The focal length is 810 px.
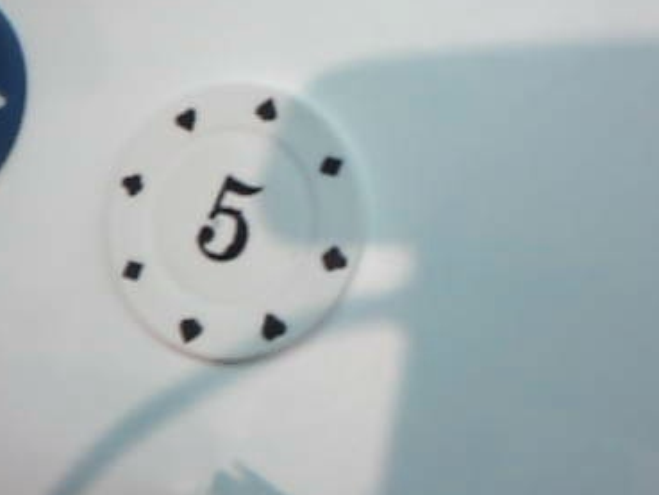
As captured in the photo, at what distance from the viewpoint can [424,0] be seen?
4.26 inches

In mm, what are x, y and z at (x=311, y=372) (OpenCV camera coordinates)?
(-2, 17, 111)

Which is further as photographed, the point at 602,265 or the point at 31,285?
the point at 31,285

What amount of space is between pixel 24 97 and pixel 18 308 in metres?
0.033

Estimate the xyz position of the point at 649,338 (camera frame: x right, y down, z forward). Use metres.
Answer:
(0.037, 0.011, 0.100)

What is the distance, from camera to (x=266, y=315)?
112mm

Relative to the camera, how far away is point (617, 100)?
0.332ft

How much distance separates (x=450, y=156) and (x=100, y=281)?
0.179ft

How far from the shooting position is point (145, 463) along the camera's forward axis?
0.384 ft

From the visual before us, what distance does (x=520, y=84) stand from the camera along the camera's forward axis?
0.104m

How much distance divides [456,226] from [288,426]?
0.035 metres

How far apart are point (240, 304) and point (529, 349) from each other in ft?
0.127

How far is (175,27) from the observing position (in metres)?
0.118

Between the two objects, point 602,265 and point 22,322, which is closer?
point 602,265

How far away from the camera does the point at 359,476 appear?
0.108 m

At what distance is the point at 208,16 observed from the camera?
11.7 cm

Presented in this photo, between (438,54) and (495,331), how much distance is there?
0.120 feet

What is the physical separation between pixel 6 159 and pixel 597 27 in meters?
0.089

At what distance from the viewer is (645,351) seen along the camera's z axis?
0.327 ft

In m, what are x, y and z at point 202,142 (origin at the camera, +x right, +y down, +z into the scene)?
(-0.018, -0.015, 0.116)
